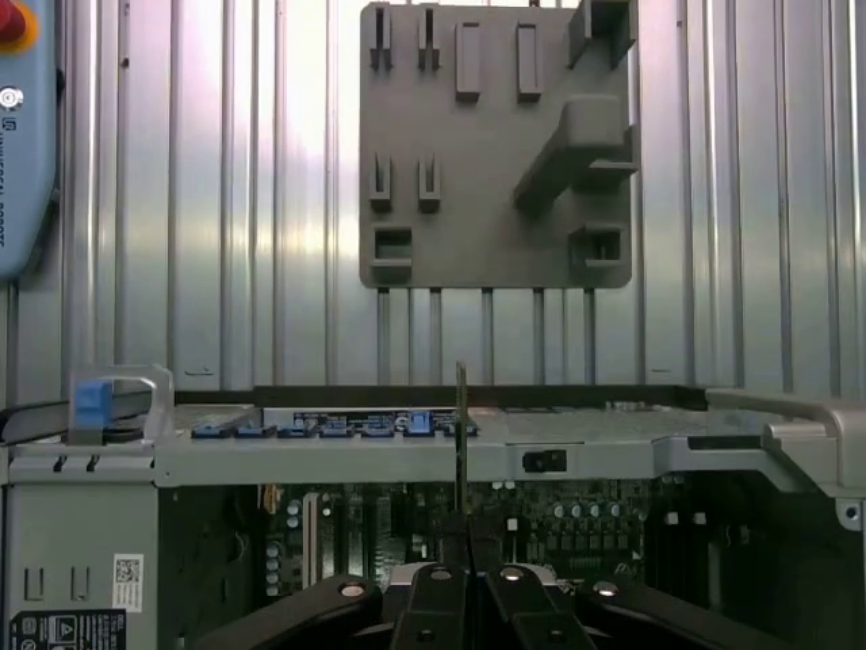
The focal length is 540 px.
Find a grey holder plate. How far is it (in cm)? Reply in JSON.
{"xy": [476, 102], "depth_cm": 40.8}
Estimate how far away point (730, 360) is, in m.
0.417
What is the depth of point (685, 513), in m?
0.383
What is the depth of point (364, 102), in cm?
40.6
